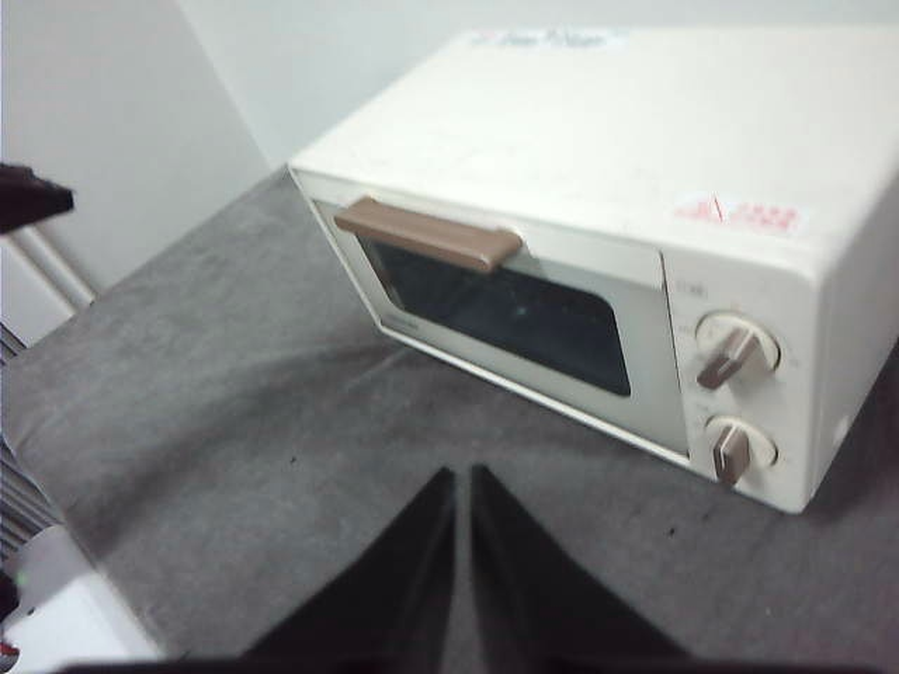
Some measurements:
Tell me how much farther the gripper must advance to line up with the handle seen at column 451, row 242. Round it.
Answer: 9 in
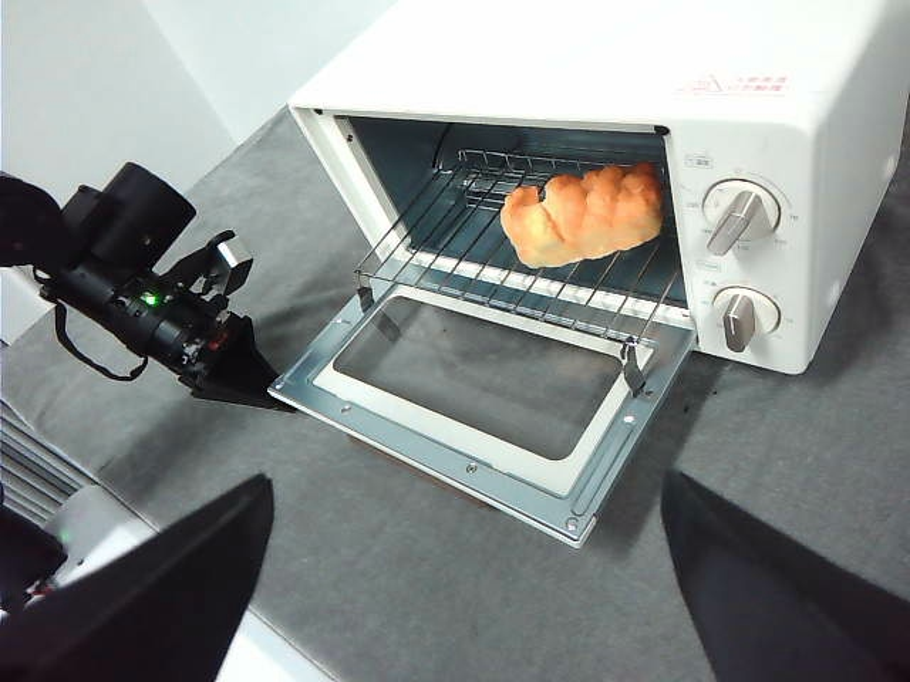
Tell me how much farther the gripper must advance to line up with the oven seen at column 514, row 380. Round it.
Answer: 14 in
